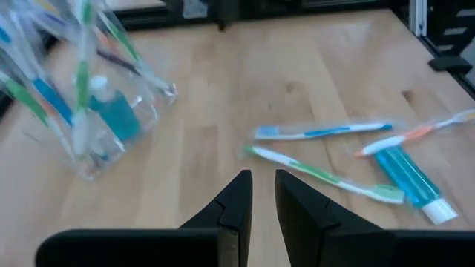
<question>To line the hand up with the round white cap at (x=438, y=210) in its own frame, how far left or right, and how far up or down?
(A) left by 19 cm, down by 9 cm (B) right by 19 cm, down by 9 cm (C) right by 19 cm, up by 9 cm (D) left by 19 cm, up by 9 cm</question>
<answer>B</answer>
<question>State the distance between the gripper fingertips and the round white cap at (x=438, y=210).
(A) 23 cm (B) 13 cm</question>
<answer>A</answer>
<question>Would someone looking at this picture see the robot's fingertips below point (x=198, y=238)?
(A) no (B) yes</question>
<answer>A</answer>
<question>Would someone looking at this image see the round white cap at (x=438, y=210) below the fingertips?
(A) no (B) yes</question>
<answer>B</answer>
